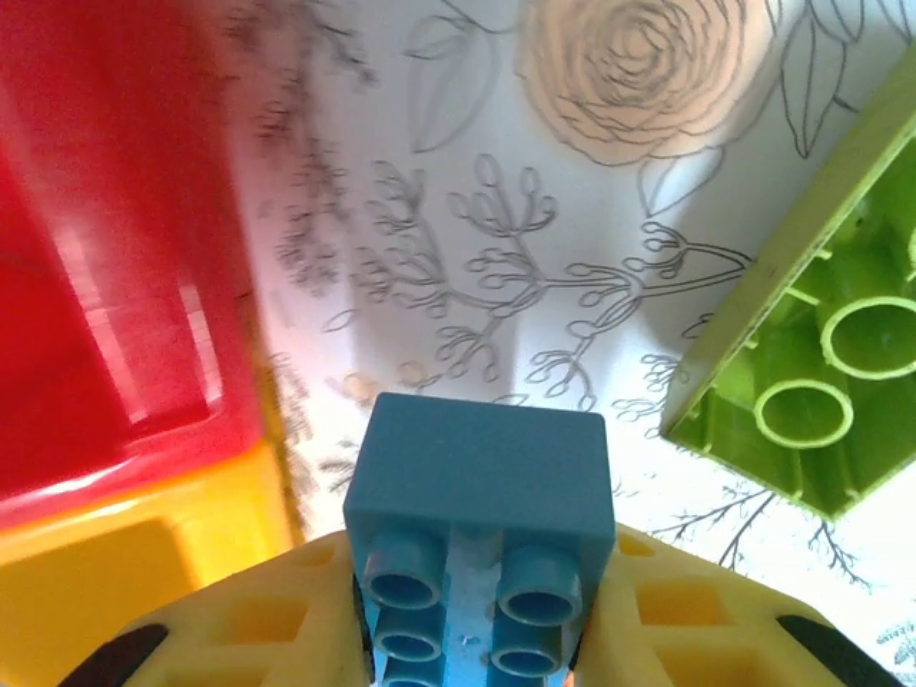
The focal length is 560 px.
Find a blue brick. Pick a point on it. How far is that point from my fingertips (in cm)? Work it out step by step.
Where the fingertips would meet: at (469, 556), depth ≈ 9.3 cm
Blue brick: at (478, 508), depth ≈ 6.4 cm
Forward = object depth - fingertip depth = 6.4 - 9.3 = -2.9 cm
Right of the fingertips ≈ 0.1 cm
Down from the fingertips ≈ -1.7 cm
Straight-line distance = sqrt(forward^2 + right^2 + down^2) = sqrt((-2.9)^2 + 0.1^2 + (-1.7)^2) = 3.4 cm
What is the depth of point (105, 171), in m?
0.093
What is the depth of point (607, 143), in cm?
9.6
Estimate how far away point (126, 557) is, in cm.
20.4
